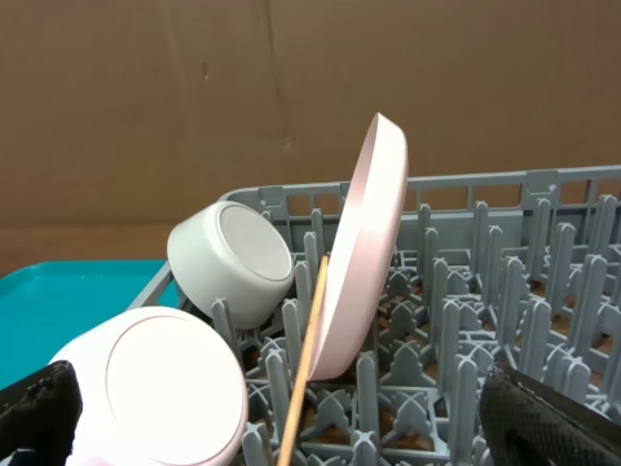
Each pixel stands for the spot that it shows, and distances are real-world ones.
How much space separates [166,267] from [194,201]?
0.356 metres

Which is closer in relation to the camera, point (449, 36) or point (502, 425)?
point (502, 425)

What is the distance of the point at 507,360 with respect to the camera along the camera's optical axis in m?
0.332

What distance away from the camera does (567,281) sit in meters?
0.371

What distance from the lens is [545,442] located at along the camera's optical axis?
7.7 cm

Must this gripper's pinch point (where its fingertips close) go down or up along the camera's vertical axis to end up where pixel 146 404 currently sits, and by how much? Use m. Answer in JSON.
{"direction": "down", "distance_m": 0.049}

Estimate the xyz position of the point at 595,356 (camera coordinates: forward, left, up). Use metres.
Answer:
(0.322, -0.208, -0.090)

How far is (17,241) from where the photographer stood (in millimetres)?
705

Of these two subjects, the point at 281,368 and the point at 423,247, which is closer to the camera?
the point at 281,368

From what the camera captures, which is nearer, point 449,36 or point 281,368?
point 281,368

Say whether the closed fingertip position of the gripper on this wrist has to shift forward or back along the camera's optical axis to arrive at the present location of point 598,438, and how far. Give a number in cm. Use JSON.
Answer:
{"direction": "back", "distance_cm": 2.9}

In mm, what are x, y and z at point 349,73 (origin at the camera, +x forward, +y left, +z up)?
(544, -50, 206)

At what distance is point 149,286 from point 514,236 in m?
0.370

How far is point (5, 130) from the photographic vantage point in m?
0.686

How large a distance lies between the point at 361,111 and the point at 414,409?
0.396 metres

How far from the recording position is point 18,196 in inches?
29.35

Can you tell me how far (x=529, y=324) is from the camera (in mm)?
270

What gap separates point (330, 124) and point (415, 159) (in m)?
0.125

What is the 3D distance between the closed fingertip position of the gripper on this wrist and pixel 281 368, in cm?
15.4

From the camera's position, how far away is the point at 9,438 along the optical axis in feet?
0.223

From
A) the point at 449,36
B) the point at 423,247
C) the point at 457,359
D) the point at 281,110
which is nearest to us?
the point at 457,359

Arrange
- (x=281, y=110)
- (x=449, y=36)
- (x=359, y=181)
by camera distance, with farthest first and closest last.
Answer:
(x=281, y=110), (x=449, y=36), (x=359, y=181)

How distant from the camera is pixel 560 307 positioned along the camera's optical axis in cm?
37.6

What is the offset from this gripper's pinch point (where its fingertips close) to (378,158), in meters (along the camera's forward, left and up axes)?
(0.127, -0.042, 0.073)

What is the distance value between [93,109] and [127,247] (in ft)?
0.741

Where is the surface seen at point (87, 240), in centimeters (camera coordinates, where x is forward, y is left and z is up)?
(67.0, 37.1, -1.2)

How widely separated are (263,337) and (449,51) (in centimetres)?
40.0
